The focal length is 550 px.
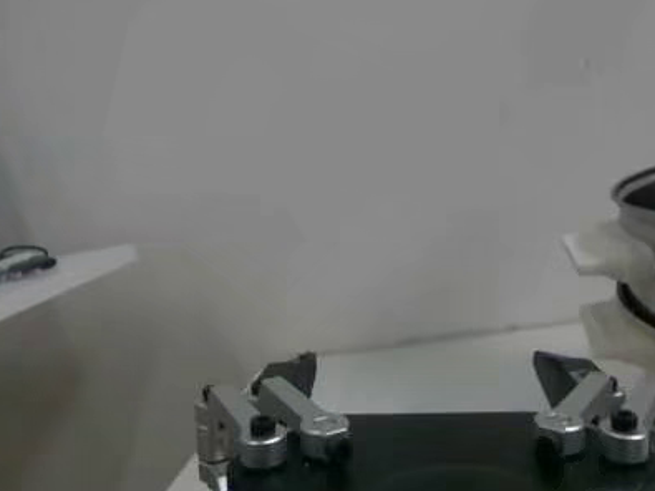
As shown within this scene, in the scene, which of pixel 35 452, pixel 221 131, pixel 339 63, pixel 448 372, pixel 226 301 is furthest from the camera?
pixel 35 452

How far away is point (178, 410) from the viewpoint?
2.771 ft

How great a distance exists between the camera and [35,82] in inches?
30.52

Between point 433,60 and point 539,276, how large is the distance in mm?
305

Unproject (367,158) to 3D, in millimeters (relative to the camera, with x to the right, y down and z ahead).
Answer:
(53, -112, 696)

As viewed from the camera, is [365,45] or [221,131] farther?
[221,131]

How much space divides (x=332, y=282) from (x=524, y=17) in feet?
1.354

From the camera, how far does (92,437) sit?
889 millimetres

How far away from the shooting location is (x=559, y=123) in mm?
631

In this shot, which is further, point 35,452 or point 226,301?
point 35,452

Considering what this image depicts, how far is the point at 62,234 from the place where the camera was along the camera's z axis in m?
0.819

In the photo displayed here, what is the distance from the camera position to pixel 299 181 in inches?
28.46

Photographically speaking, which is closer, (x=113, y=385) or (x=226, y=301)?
(x=226, y=301)

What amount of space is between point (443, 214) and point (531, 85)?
19.2 centimetres

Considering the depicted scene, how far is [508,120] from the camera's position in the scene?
2.115 feet

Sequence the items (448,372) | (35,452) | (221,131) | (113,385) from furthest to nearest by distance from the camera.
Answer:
(35,452) → (113,385) → (221,131) → (448,372)

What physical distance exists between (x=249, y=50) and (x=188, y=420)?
53.6 cm

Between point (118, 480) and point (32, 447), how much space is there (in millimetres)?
146

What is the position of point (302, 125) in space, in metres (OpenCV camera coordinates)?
(-0.030, -0.154, 0.705)

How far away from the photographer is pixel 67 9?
74.2 cm

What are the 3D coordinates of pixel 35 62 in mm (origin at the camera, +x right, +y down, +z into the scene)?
(-384, -244, 769)

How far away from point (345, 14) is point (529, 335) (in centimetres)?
46.3

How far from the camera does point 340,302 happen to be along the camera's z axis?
29.51 inches
